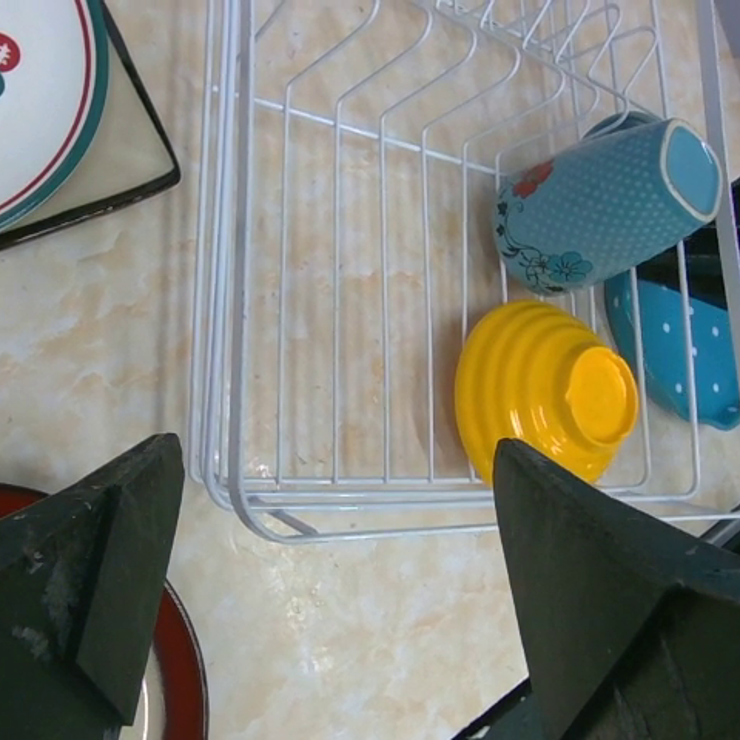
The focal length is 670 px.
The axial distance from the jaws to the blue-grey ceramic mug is 21 cm.
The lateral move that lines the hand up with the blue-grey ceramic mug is 14 cm right.
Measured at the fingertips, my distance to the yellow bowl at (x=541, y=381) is 23 cm.
